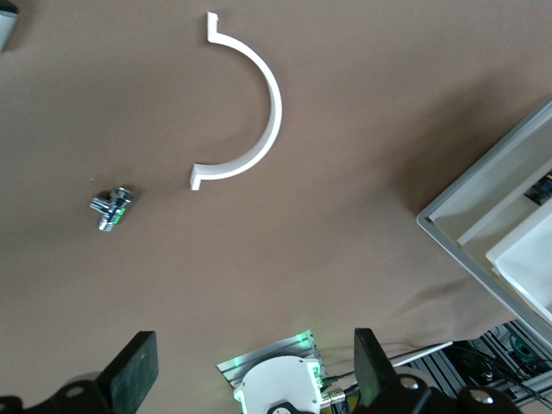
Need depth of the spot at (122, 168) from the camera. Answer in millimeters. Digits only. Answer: 390
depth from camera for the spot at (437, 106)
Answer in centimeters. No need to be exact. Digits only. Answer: 45
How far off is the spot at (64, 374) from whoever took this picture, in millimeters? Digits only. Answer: 545
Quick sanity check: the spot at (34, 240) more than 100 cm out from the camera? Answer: No
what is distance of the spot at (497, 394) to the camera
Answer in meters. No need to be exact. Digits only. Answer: 0.09
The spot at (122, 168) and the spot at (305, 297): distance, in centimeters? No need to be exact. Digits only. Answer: 37
